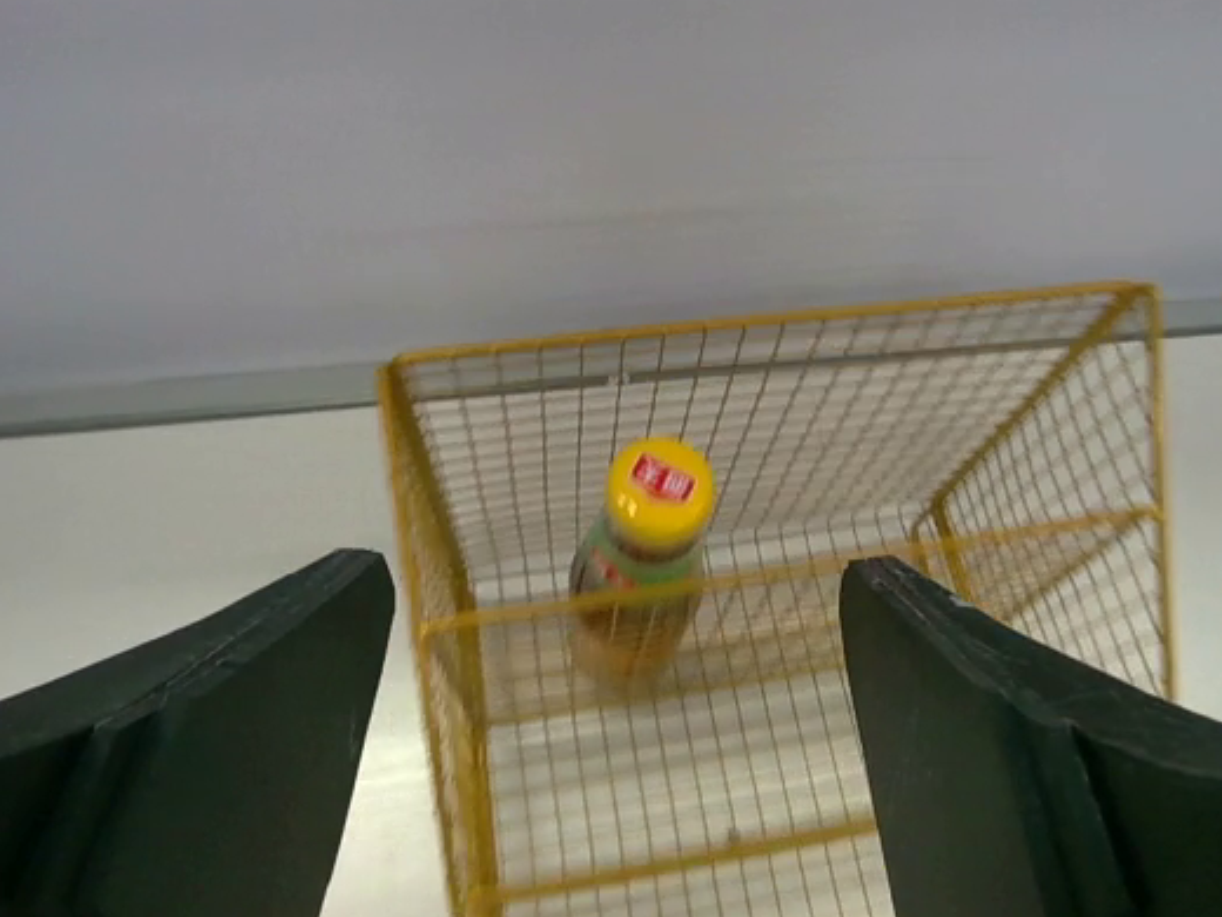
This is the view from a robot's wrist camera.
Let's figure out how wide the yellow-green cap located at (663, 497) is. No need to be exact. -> roughly 3 cm
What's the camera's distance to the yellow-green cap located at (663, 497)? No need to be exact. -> roughly 27 cm
